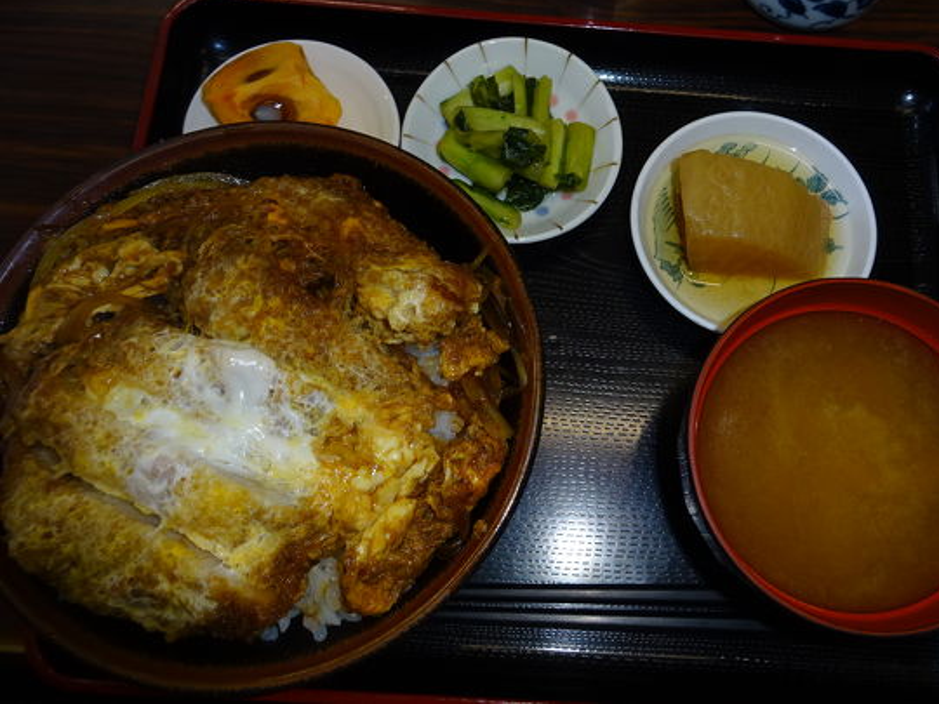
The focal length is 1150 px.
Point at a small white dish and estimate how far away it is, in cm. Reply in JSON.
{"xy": [772, 153], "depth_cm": 46.3}
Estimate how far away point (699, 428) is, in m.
0.376
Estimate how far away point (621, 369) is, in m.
0.429
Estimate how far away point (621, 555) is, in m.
0.407
